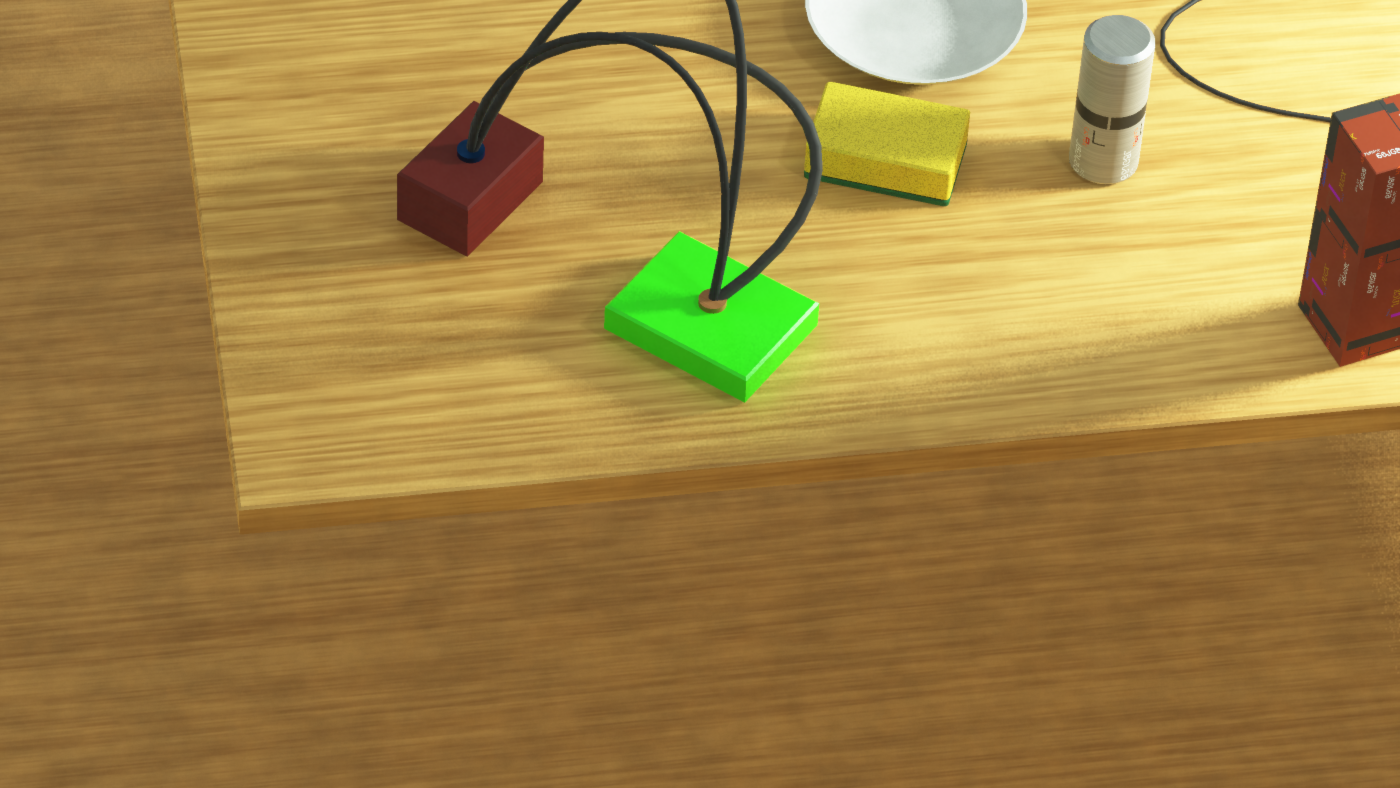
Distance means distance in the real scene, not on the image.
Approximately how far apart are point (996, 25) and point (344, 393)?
0.627 metres

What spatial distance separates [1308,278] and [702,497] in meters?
0.909

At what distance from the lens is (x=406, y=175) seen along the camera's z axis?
13.333ft

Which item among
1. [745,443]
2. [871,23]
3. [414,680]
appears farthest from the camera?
[414,680]

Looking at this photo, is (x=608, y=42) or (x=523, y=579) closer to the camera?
(x=608, y=42)

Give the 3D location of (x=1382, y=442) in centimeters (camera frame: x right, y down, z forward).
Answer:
(60.9, 4.3, 490.1)

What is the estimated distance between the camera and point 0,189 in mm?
5043

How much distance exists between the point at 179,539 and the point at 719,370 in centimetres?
92.0

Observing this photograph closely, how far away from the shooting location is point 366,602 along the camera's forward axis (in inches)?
186.06

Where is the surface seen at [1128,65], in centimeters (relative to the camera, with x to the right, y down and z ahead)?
(31.7, -24.3, 406.4)

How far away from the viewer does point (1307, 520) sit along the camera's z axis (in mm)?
4834

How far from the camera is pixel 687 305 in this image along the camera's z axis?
158.30 inches

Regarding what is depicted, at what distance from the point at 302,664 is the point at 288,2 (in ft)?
2.224

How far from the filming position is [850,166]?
4.130 meters

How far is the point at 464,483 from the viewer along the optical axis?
393.0 cm

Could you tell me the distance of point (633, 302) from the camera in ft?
13.191

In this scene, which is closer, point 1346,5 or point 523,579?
point 1346,5

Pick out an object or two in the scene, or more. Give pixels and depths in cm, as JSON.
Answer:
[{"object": "can", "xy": [1111, 99], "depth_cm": 409.0}]
